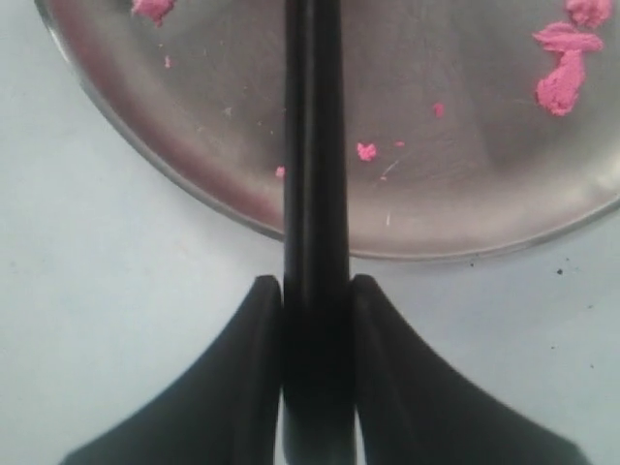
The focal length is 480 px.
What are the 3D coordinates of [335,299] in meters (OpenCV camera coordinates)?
(0.006, 0.021, 0.110)

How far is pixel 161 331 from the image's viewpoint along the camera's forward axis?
0.627 ft

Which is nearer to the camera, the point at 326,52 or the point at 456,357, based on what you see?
the point at 326,52

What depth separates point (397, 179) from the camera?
0.602 feet

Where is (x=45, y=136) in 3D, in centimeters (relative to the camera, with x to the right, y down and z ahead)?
(-10.2, -2.9, 18.6)

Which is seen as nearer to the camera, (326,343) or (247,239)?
(326,343)

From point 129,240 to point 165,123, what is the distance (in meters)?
0.049

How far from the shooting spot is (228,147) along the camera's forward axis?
0.179 meters

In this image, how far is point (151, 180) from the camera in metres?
0.188

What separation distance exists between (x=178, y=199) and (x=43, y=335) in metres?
0.076

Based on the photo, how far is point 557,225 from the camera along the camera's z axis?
7.21 inches

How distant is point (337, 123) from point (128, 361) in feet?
0.444

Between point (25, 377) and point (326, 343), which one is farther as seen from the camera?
point (25, 377)

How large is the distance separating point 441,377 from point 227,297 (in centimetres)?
12.7

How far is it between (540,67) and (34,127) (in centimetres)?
19.4

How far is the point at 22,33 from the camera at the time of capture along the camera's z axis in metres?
0.183

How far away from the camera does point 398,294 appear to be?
0.192 meters

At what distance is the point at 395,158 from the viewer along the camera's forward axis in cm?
18.3

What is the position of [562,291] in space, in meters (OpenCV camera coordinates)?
(0.101, 0.032, 0.192)

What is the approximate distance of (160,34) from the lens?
17.5cm

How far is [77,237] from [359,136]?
0.385ft
